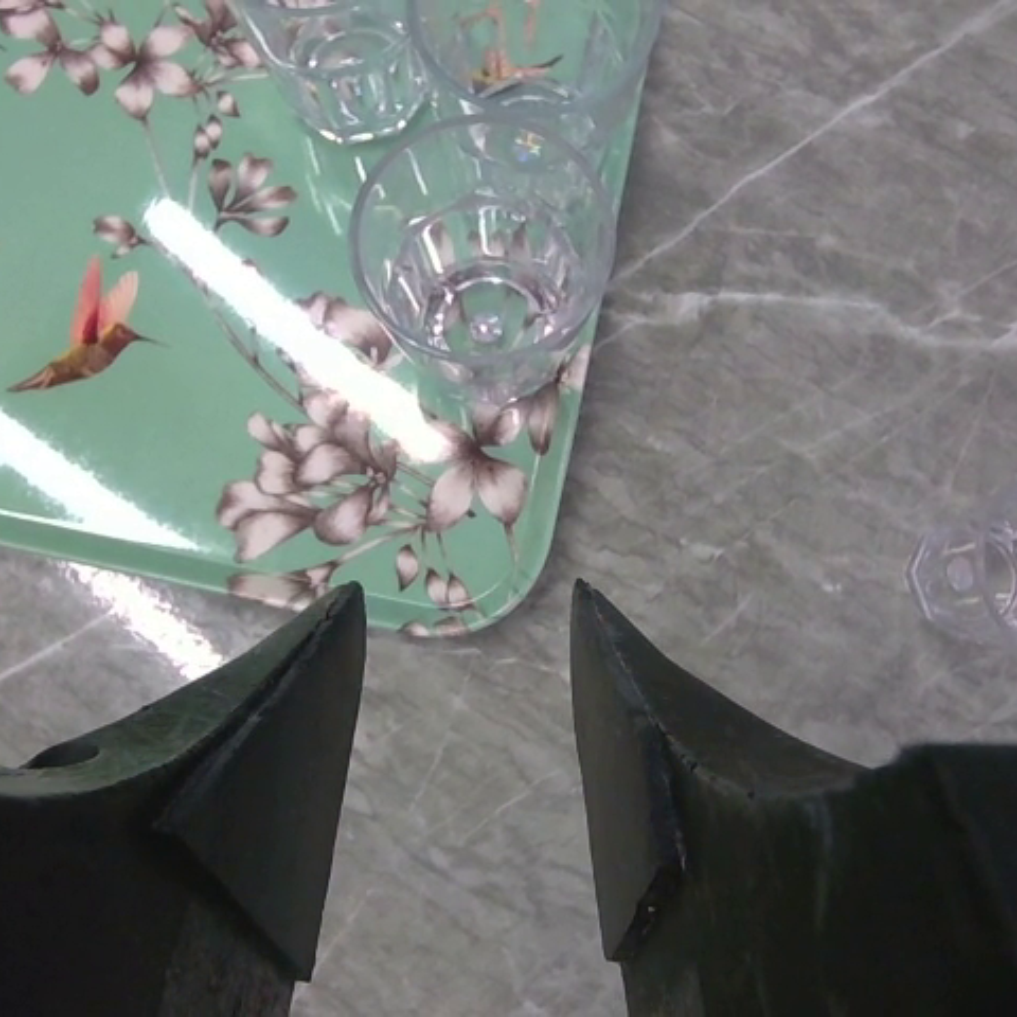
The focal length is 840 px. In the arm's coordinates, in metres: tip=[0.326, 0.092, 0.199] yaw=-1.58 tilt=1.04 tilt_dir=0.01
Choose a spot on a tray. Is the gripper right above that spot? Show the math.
Tray: pixel (54, 467)
Where the gripper would land: (502, 625)
Error right in the picture ~ -0.188 m
Error up in the picture ~ 0.065 m
Picture right, in the arm's axes = (cos(yaw), sin(yaw)) = (cos(-1.58), sin(-1.58)) = (-0.009, -1.000)
Picture up, in the arm's axes = (-sin(yaw), cos(yaw)) = (1.000, -0.009)
Move = error right * picture right + error up * picture up = -0.188 * (-0.009, -1.000) + 0.065 * (1.000, -0.009) = (0.067, 0.187) m
New position = tip + move = (0.326, 0.092) + (0.067, 0.187) = (0.393, 0.279) m
Length of the move = sqrt(0.067**2 + 0.187**2) = 0.199 m
Lined up (within 0.02 m)? 0.199 >= 0.02, so no
